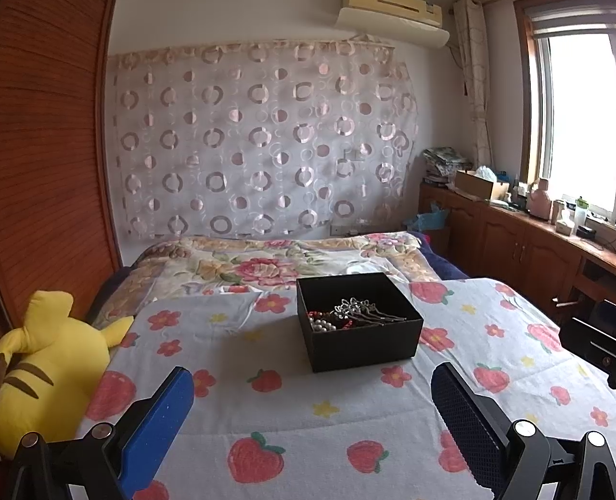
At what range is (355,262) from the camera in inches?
51.64

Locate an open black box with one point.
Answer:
[358, 320]

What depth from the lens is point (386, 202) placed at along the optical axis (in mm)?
2301

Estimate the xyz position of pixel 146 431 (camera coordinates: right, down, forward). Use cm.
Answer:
(-4.7, 5.0, 6.3)

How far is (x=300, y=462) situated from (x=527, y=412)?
25.2cm

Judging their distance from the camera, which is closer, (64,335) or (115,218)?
(64,335)

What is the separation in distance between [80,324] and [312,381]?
585 millimetres

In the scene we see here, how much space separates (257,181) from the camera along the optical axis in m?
2.104

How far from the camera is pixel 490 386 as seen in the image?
270mm

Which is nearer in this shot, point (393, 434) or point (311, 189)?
point (393, 434)

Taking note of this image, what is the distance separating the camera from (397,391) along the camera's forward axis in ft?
0.918

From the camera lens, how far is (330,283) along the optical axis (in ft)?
1.349

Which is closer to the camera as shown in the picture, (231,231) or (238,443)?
(238,443)

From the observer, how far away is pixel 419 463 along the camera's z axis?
7.62 inches

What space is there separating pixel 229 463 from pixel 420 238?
1.536 meters

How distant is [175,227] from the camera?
2.092m

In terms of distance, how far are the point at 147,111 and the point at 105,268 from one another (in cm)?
132.6

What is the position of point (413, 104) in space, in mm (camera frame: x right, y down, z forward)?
(822, -1186, 2064)
